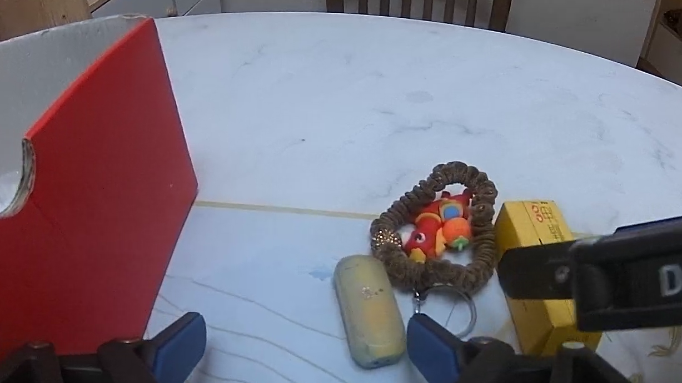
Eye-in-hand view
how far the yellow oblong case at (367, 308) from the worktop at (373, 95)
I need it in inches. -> Approx. 7.3in
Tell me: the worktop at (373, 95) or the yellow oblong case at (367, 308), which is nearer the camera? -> The yellow oblong case
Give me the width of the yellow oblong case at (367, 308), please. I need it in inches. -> Approx. 0.9in
